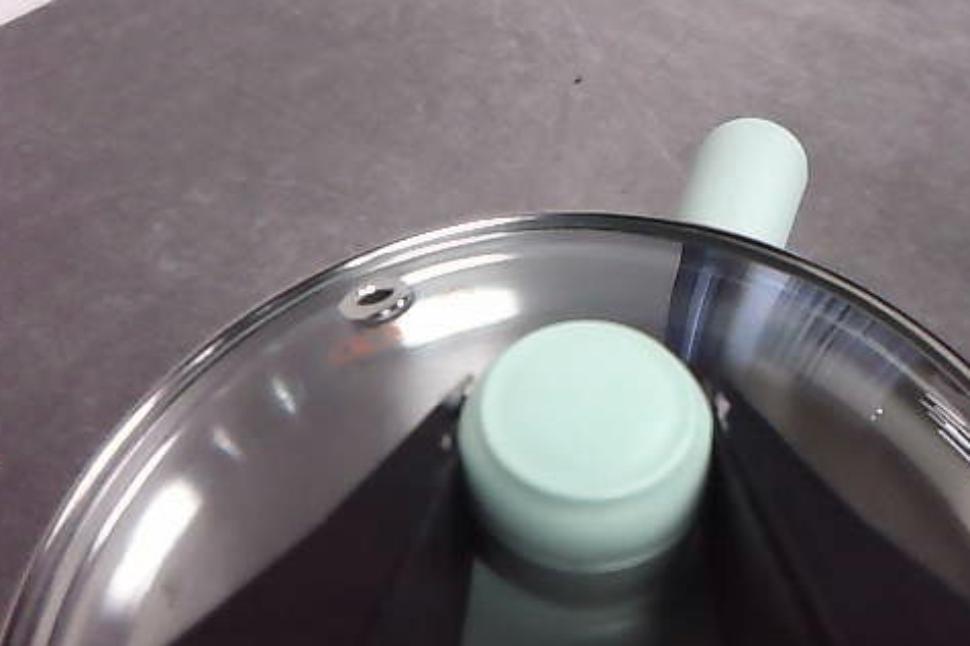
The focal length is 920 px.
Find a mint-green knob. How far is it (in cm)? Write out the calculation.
Pixel: (583, 426)
Endpoints: (584, 320), (584, 571)
Size in the image = 571 − 320 = 251 px
True size ≈ 3.1 cm
Depth = focal length × true size / size in the image = 920 × 3.1 / 251 = 11.4 cm
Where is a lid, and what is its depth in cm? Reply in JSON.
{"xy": [261, 433], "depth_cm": 15.7}
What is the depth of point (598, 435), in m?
0.107
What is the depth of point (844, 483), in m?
0.170
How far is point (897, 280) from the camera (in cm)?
38.5
